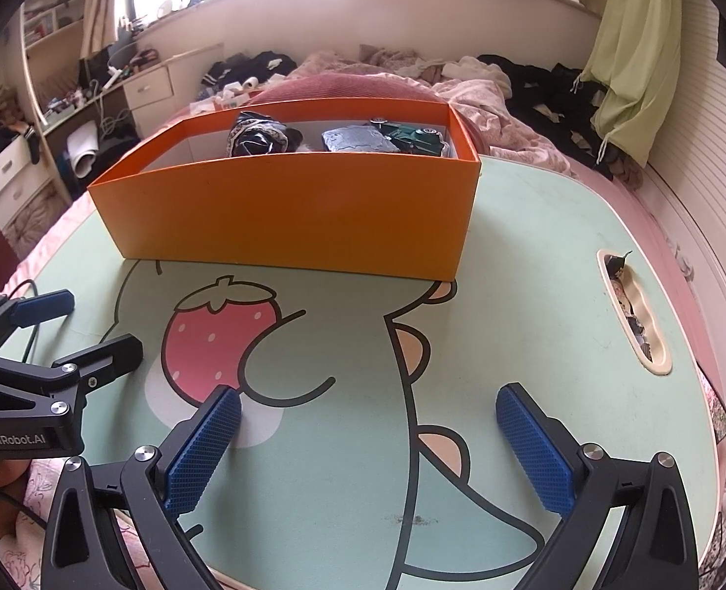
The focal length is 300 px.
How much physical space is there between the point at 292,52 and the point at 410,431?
155.1 centimetres

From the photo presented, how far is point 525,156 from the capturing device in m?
0.47

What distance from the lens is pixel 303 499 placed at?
0.290ft

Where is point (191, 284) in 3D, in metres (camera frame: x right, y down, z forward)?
(-0.102, -0.007, 0.161)

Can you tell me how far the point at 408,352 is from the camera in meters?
0.13

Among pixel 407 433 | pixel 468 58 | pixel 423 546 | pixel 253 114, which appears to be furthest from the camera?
pixel 468 58

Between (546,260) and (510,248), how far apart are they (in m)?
0.03

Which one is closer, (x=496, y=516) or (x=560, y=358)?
(x=496, y=516)

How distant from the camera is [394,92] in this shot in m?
0.29

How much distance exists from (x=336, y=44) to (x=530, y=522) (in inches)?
59.40

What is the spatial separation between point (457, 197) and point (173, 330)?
0.502ft

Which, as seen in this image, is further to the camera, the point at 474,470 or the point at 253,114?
the point at 253,114

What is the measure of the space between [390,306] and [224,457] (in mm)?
102

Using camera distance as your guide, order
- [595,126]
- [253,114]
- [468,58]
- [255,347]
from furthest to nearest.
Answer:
[468,58], [595,126], [253,114], [255,347]

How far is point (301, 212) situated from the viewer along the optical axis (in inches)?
5.27

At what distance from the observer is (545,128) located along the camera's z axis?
0.78 metres

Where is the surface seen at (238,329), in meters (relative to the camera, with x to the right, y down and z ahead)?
(-0.061, 0.017, 0.139)

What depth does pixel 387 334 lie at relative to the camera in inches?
5.36

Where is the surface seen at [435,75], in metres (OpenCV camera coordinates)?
(0.265, -0.817, 0.890)

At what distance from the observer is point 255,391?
0.12 metres

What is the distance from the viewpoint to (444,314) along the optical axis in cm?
14.3

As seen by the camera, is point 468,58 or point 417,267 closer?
point 417,267

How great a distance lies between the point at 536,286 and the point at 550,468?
118mm
